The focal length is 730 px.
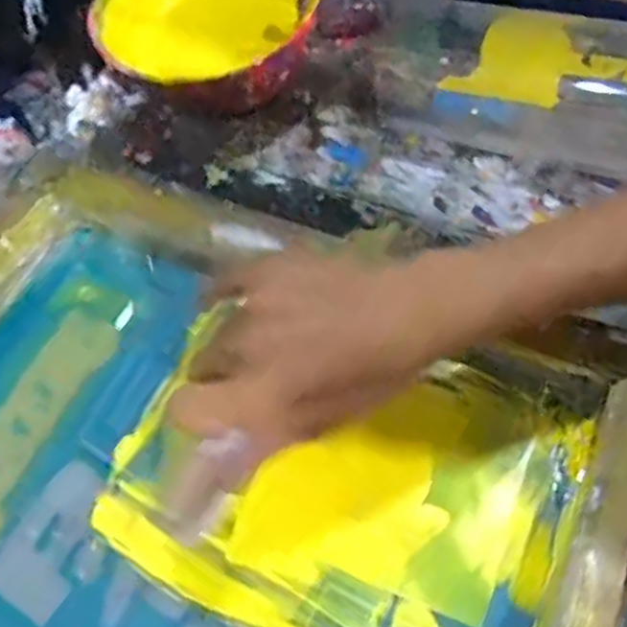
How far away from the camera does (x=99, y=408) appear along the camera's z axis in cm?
49.8

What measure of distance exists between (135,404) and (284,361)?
0.576 ft

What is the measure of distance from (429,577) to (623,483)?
0.382ft

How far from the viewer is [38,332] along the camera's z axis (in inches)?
21.02

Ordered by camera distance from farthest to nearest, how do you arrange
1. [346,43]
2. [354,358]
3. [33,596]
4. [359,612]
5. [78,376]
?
[346,43], [78,376], [33,596], [359,612], [354,358]

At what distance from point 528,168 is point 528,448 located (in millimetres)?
207

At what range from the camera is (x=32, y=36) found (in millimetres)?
633

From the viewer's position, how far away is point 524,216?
1.647 ft

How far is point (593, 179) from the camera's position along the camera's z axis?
49.5 cm

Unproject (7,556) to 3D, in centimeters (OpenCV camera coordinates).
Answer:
(-16.9, 13.3, 47.4)

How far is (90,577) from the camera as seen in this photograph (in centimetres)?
45.9

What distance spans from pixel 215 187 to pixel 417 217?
16.2cm

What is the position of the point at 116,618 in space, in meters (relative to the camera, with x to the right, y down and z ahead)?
(-0.102, 0.161, 0.446)

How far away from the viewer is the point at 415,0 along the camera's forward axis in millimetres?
550

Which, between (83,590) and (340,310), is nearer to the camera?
(340,310)

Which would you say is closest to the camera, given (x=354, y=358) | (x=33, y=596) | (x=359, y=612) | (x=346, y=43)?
(x=354, y=358)

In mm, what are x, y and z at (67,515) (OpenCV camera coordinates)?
(-139, 113, 476)

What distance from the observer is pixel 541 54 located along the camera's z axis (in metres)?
0.541

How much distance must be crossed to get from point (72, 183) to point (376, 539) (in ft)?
1.036

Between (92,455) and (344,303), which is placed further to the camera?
(92,455)

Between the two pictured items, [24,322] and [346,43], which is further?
[346,43]

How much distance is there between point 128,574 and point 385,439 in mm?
159

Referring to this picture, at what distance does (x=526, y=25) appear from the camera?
524mm
